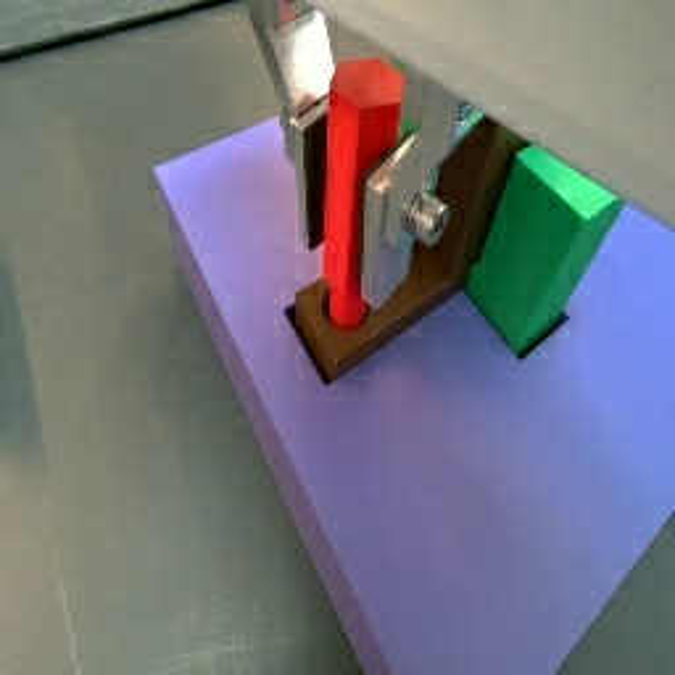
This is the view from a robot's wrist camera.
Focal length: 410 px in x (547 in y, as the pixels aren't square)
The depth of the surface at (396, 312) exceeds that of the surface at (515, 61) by 0.104 m.
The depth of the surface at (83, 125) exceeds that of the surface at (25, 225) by 0.050 m.
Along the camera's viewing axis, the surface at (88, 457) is 0.198 m out.
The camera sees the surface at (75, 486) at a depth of 0.192 m.
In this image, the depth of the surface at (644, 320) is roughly 0.186 m.
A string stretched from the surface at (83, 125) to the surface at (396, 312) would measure 0.287 m.
